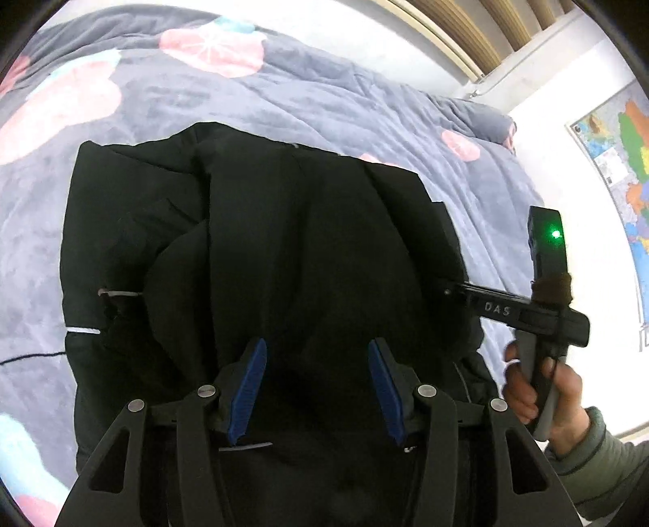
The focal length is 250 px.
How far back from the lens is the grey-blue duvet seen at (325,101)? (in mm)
About 391mm.
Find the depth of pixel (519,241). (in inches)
About 20.2in.
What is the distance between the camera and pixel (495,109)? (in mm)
About 554mm.
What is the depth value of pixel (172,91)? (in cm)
About 23.0cm.
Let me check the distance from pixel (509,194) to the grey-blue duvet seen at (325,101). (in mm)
About 546mm.
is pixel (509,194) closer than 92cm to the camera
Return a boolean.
True
